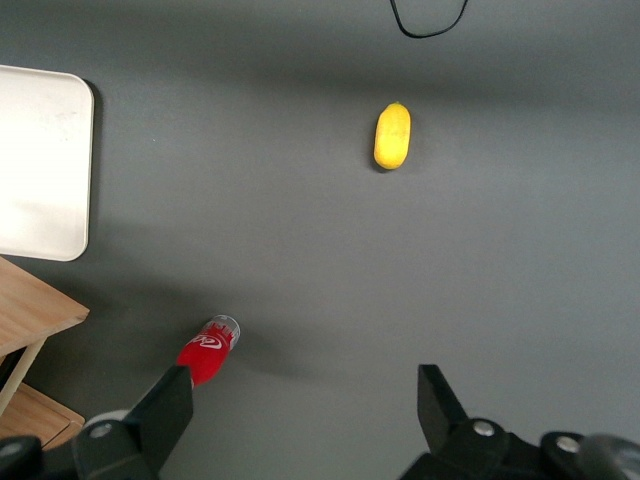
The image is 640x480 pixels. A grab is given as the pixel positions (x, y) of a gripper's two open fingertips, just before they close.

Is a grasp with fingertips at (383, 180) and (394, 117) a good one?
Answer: No

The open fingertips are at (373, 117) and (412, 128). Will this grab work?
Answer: Yes

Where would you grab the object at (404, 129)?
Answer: [[367, 134], [412, 139]]

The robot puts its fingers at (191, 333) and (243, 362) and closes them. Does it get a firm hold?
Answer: No

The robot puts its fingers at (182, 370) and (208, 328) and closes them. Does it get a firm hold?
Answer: Yes

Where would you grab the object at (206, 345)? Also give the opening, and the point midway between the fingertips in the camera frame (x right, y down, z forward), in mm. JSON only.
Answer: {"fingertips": [[184, 331], [222, 383]], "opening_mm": 83, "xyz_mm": [-153, 148, 484]}

